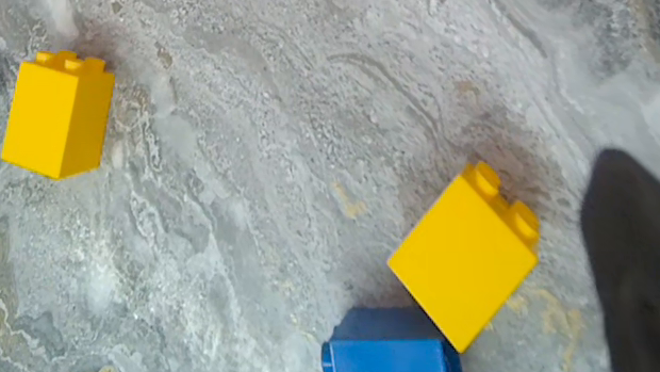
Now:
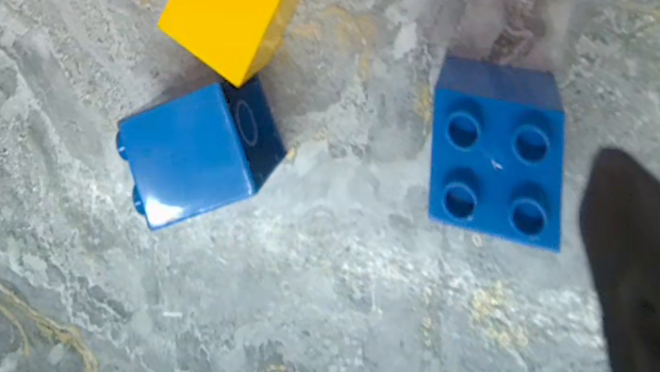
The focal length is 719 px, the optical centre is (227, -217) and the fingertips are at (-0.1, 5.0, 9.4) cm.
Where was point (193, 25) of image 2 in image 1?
[424, 276]
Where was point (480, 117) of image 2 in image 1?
out of view
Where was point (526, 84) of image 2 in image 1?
out of view
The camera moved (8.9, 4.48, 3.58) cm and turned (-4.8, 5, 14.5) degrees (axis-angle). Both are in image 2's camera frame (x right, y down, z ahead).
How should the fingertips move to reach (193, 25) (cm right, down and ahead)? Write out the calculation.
Match in image 1: (424, 276)
Lens distortion: small
Corrected for the turn = (424, 276) rotated by (4.8, -5, -14.5) degrees = (451, 130)
Parallax in x = 451 - 193 = 258 px
Pixels from centre = 451 - 227 = 224 px
Depth = (focal length · move right - pixels from centre · move ahead) / parallax = (719 · 8.9 - 224 · 3.58) / 258 = (6399.1 - 801.92) / 258 = 5597.18 / 258 = 21.7 cm
Right of the camera ≈ -1.0 cm
Down from the camera ≈ 6.8 cm
From the fingertips = (right, down, depth) - fingertips = (-1.0, 6.8, 21.7) - (-0.1, 5.0, 9.4) = (-0.9, 1.8, 12.3) cm
Between the fingers? no
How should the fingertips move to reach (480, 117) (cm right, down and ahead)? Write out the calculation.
Match in image 1: out of view, so can't triangulate
Depth ≈ 18.3 cm
Right of the camera ≈ 6.4 cm
Down from the camera ≈ 8.0 cm
From the fingertips = (right, down, depth) - fingertips = (6.4, 8.0, 18.3) - (-0.1, 5.0, 9.4) = (6.5, 3.0, 8.9) cm
Between the fingers? no
